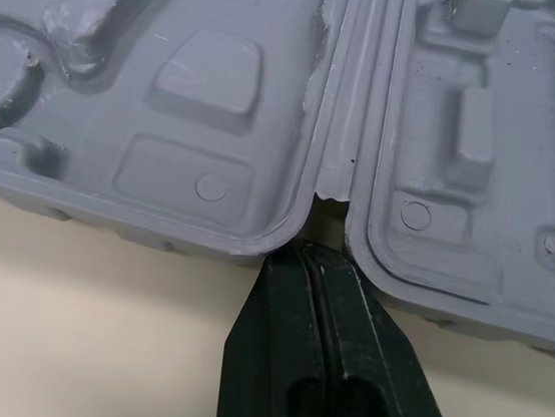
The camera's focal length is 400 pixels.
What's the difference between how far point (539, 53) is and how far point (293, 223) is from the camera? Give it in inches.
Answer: Along the depth axis, point (539, 53) lies beyond point (293, 223) by 1.9 inches.
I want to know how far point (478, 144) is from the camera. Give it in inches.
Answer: Along the camera's viewing axis, point (478, 144) is 3.9 inches out.
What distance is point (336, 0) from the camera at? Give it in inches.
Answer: From the viewpoint of this photo, point (336, 0) is 4.3 inches away.
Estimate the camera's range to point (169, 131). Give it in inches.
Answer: The estimated depth of point (169, 131) from the camera is 3.8 inches.
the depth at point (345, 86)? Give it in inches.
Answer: From the viewpoint of this photo, point (345, 86) is 3.8 inches away.
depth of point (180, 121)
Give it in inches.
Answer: From the viewpoint of this photo, point (180, 121) is 3.9 inches away.
